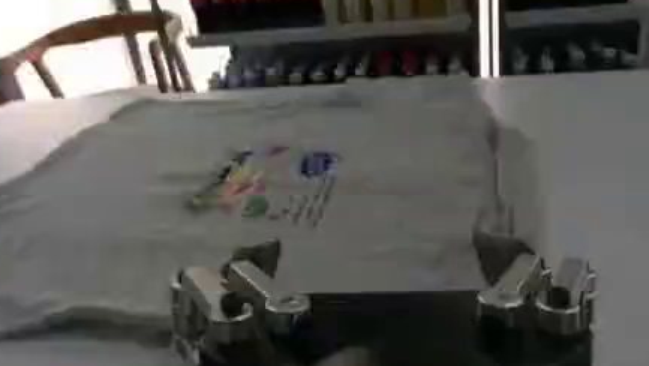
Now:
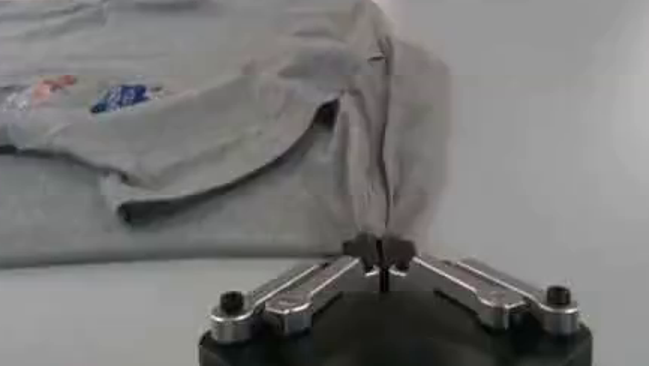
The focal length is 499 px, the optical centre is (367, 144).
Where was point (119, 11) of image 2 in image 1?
[296, 116]
